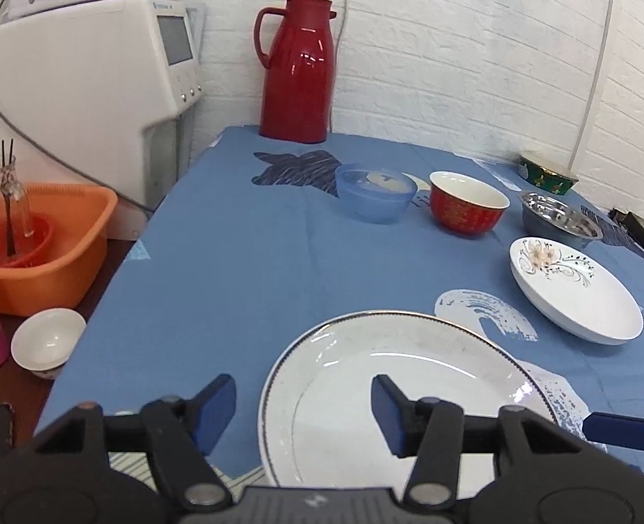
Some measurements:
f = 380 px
How far is the table @ (230, 277) from where the picture was taken? Reply in plain English.
The table @ (230, 277) sits 32.8 cm from the camera.
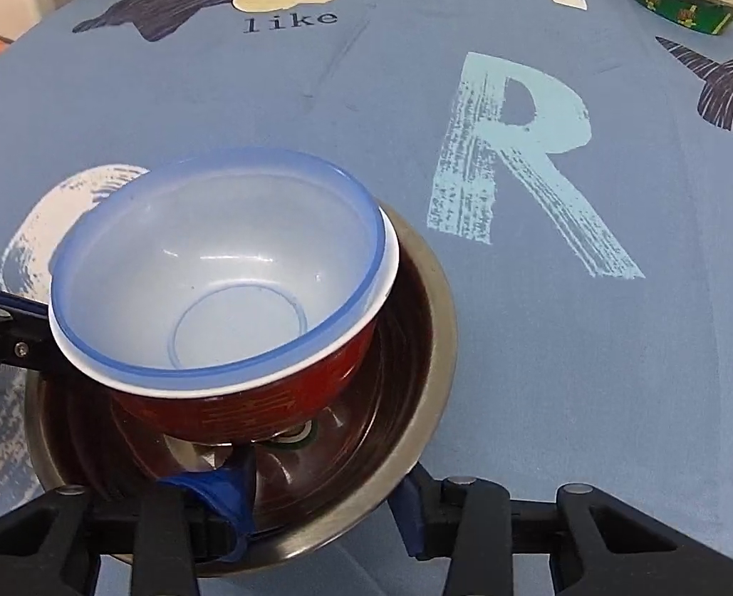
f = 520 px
How far is the point at (463, 396) from where the picture was taken? Reply in plain English.
The point at (463, 396) sits 21.1 cm from the camera.
